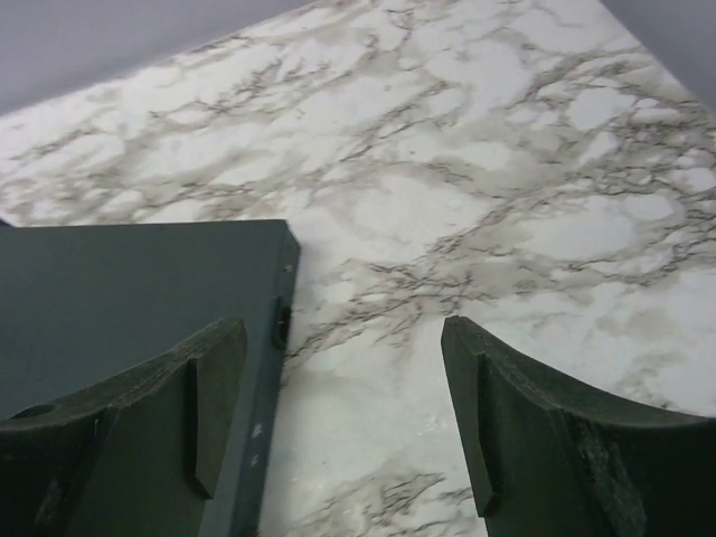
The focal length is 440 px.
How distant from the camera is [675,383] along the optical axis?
0.867 feet

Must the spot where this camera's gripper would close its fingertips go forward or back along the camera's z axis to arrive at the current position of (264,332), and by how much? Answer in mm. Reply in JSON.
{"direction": "forward", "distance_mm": 129}

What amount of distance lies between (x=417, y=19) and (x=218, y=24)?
22.9 cm

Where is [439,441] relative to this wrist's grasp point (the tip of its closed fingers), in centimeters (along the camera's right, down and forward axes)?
(5.5, 8.7, 12.4)

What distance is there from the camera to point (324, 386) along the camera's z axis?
0.989 ft

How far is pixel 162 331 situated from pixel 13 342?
11.7 centimetres

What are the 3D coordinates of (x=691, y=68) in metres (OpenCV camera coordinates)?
(0.278, -0.170, 0.365)

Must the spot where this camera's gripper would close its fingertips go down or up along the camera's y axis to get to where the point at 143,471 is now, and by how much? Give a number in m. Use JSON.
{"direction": "down", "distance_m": 0.017}

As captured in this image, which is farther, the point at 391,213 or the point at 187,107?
the point at 187,107

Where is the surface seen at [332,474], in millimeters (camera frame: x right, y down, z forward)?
(-18, 129, 275)

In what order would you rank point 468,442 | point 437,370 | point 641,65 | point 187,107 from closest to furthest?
1. point 468,442
2. point 437,370
3. point 641,65
4. point 187,107

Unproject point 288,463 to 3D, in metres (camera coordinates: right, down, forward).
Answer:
(-0.047, 0.125, 0.283)

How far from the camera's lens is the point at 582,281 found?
30.2 cm

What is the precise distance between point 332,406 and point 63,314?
20.5cm

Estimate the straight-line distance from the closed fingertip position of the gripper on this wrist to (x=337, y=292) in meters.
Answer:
0.183

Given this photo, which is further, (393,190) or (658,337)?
(393,190)

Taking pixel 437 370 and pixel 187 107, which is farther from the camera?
pixel 187 107

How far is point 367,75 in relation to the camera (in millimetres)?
431

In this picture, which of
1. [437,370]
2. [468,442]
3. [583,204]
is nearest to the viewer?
[468,442]

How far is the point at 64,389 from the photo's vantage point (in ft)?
0.938

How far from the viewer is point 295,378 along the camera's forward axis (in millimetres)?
307

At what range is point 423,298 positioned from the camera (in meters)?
0.318

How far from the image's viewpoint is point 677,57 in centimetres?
37.4

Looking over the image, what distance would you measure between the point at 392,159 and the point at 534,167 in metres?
0.116

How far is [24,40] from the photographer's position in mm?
459

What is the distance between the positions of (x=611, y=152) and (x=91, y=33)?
533 mm

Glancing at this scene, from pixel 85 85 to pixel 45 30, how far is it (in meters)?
0.064
